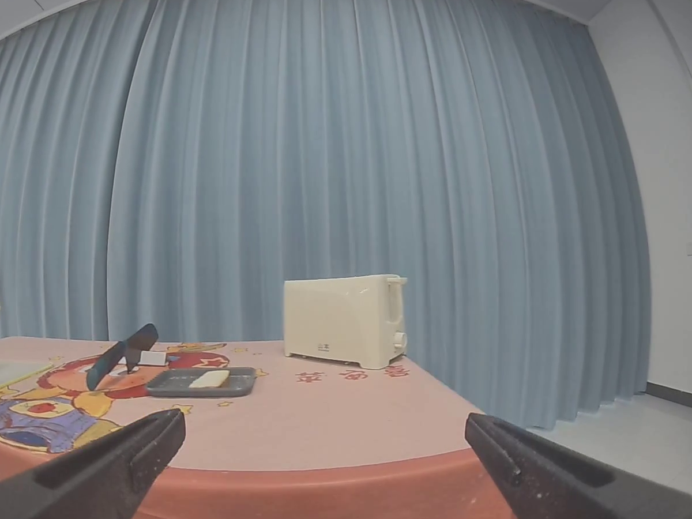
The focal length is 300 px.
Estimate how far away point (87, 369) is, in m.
0.467
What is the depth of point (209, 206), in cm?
127.0
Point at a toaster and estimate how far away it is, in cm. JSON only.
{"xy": [341, 320], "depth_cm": 52.8}
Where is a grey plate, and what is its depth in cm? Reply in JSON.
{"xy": [172, 384], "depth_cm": 39.7}
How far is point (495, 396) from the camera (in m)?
1.336
